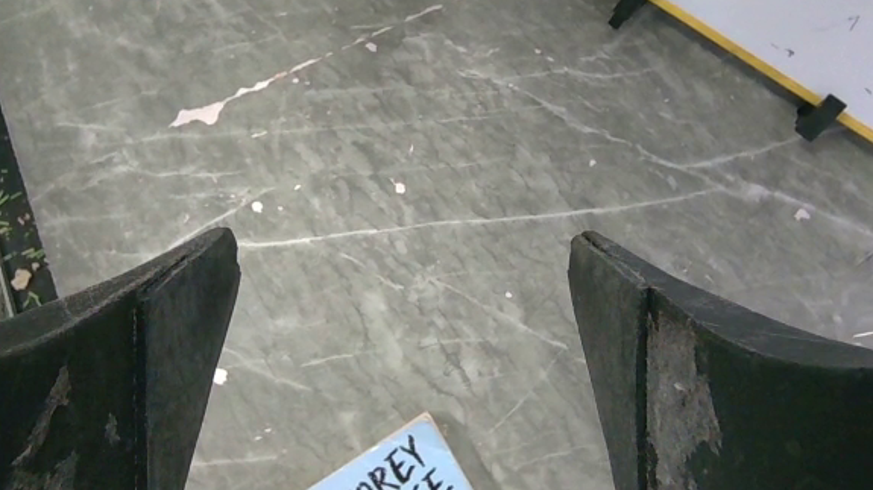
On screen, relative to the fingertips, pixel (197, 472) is lower.
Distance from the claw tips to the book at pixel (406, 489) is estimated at 0.220 m.
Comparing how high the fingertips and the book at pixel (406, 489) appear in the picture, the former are higher.
